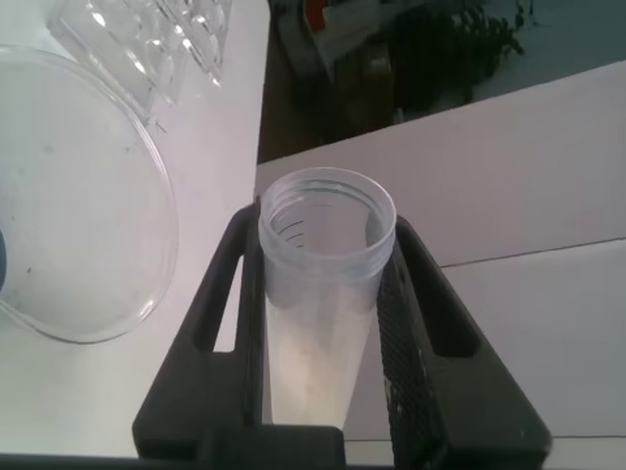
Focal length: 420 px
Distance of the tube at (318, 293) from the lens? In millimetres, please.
109 millimetres.
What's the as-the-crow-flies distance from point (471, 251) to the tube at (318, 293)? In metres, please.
1.011 metres.
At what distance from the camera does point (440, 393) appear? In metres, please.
0.072 metres.
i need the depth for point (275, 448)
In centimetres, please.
6.0 centimetres.
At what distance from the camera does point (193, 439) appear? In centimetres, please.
6.3 centimetres.
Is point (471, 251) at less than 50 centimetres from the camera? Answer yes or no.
No.
